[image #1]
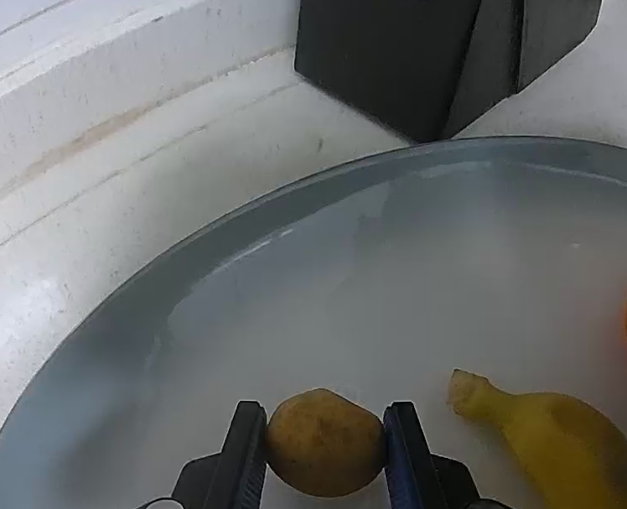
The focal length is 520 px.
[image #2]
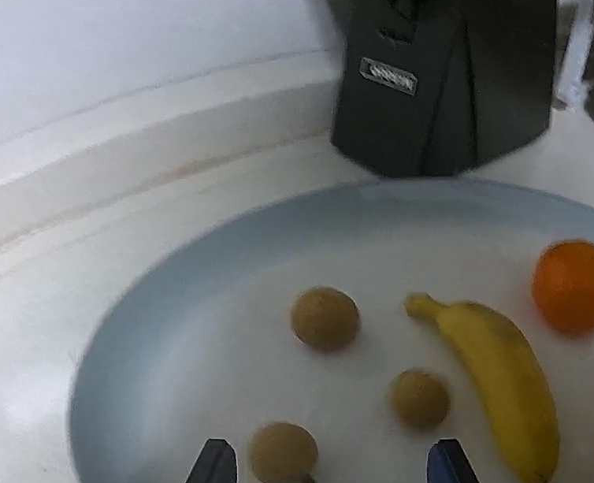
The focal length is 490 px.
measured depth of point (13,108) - 25 cm
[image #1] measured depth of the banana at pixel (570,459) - 11 cm
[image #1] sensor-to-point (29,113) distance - 19 cm
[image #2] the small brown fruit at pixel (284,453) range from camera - 15 cm
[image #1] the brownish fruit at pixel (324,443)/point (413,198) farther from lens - point (413,198)
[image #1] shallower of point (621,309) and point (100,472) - point (100,472)
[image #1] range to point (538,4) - 18 cm
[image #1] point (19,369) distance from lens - 15 cm
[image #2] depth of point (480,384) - 17 cm
